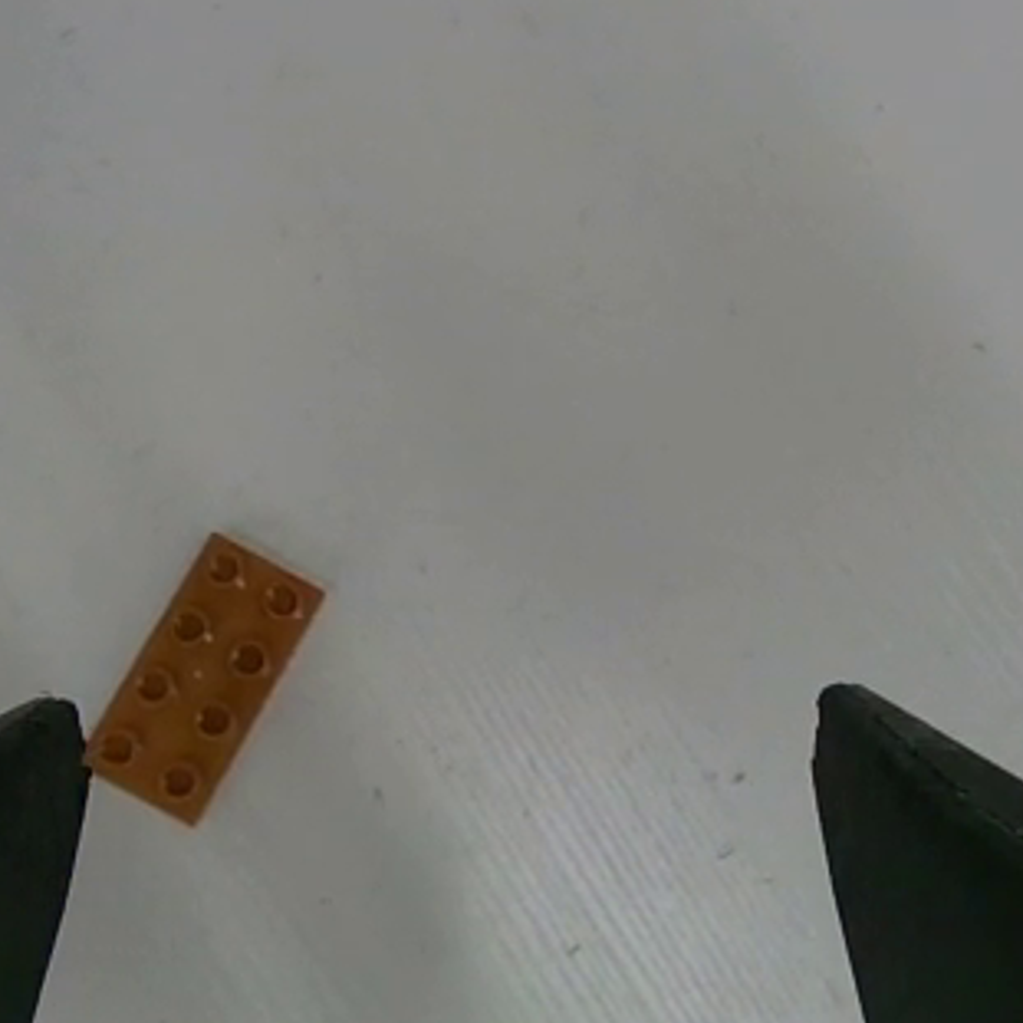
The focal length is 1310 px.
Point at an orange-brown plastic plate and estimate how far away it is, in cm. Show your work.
Pixel: (175, 725)
Opposite edges: (137, 793), (267, 561)
Apparent span = √((267 - 137)² + (793 - 561)²) = 266 px
Real span ≈ 6.2 cm
Depth = focal length × real span / apparent span = 1310 × 6.2 / 266 = 30.5 cm
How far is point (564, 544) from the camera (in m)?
0.334
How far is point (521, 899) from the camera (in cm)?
31.4
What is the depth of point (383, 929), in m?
0.308
